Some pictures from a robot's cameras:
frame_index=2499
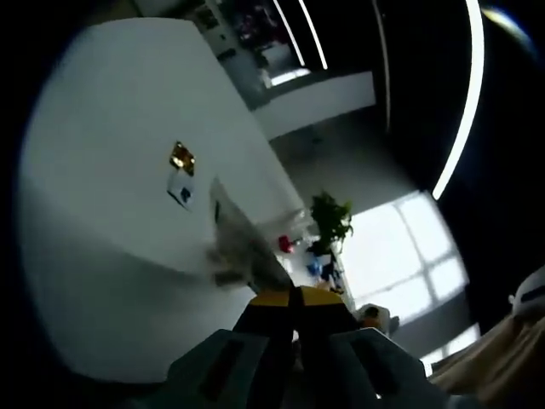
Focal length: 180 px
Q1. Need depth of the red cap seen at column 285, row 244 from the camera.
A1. 11.9 inches.

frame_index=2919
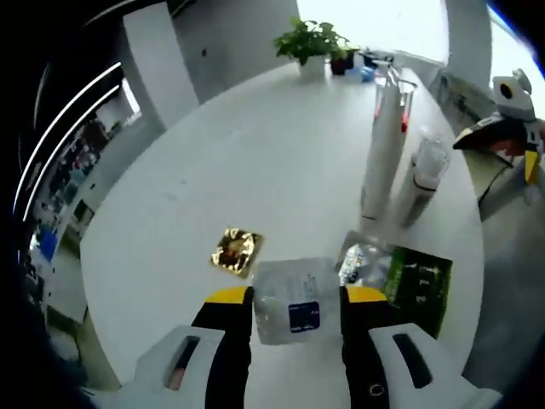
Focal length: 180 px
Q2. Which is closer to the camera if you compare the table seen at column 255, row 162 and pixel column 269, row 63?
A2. The table seen at column 255, row 162.

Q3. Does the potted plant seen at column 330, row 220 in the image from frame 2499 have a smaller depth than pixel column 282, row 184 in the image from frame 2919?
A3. No.

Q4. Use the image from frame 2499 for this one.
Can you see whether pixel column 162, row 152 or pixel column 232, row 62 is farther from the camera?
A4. Pixel column 232, row 62.

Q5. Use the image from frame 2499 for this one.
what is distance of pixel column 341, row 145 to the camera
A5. 118.4 inches.

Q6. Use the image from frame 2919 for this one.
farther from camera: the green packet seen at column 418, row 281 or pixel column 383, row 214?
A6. Pixel column 383, row 214.

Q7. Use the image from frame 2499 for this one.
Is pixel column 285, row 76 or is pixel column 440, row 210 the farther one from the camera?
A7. Pixel column 285, row 76.

